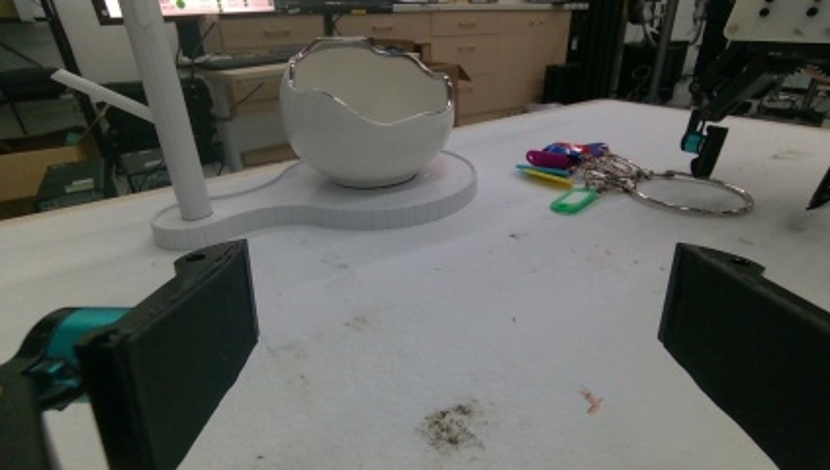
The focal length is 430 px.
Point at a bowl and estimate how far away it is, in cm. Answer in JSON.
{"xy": [367, 134], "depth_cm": 28.8}
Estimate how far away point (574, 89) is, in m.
3.131
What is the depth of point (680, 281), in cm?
8.7
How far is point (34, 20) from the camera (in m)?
2.261
